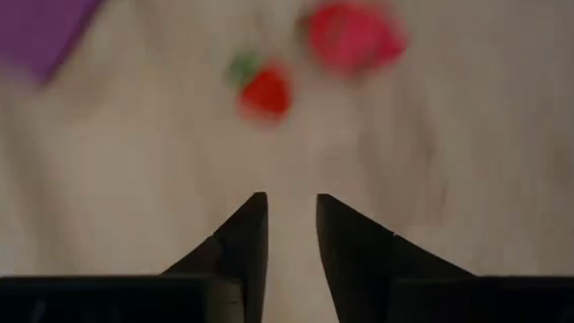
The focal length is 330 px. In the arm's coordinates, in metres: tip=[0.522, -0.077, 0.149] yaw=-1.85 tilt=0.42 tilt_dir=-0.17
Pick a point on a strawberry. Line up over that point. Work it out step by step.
Strawberry: pixel (265, 91)
Spot straight below the gripper: (285, 191)
Gap right in the picture ≈ -0.014 m
Gap up in the picture ≈ 0.069 m
Picture right, in the arm's axes = (cos(yaw), sin(yaw)) = (cos(-1.85), sin(-1.85)) = (-0.276, -0.961)
Picture up, in the arm's axes = (-sin(yaw), cos(yaw)) = (0.961, -0.276)
Move = gap right * picture right + gap up * picture up = -0.014 * (-0.276, -0.961) + 0.069 * (0.961, -0.276) = (0.070, -0.006) m
Target = tip + move = (0.522, -0.077) + (0.070, -0.006) = (0.592, -0.083) m
Length of the move = sqrt(0.070^2 + (-0.006)^2) = 0.070 m
Lined up before moving (within 0.02 m)? 0.070 >= 0.02, so no
